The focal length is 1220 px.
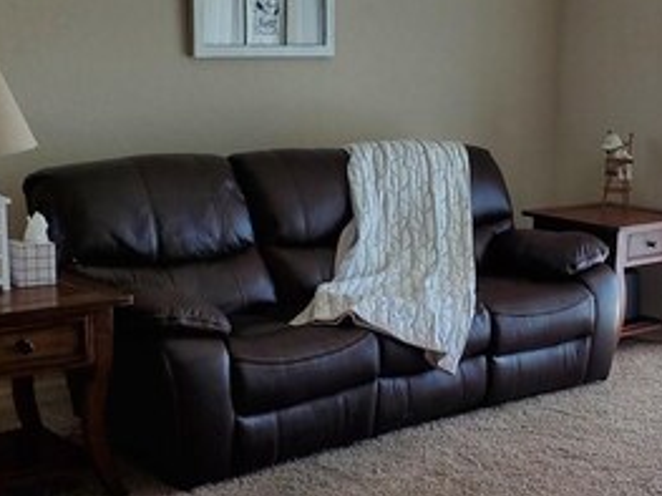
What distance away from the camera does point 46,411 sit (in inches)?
179

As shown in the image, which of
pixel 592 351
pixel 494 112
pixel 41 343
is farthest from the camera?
pixel 494 112

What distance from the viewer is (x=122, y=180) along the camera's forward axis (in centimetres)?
425

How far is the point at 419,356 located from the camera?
4156 mm

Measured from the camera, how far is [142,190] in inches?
168

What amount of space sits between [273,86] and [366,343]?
4.74 feet

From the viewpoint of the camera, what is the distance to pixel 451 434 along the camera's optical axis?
419cm

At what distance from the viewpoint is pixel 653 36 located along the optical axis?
5.50 m

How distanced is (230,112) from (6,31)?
917 mm

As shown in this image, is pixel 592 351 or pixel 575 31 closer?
pixel 592 351

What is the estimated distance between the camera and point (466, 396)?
14.2ft

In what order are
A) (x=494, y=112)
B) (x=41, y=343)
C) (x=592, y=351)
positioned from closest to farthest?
1. (x=41, y=343)
2. (x=592, y=351)
3. (x=494, y=112)

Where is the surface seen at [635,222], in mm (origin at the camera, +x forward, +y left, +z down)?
(5125, -1307, -112)

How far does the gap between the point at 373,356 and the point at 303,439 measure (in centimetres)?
36

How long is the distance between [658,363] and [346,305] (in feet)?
5.42

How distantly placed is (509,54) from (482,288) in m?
1.65

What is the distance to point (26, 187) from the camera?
424 centimetres

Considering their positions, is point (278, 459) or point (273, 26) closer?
point (278, 459)

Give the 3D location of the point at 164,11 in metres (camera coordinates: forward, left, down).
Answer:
(4.71, 0.60, -0.87)

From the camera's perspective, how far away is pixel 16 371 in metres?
3.45

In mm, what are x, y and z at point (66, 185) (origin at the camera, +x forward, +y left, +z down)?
(4148, 845, -199)

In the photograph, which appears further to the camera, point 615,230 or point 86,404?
point 615,230

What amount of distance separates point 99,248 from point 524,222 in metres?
2.51
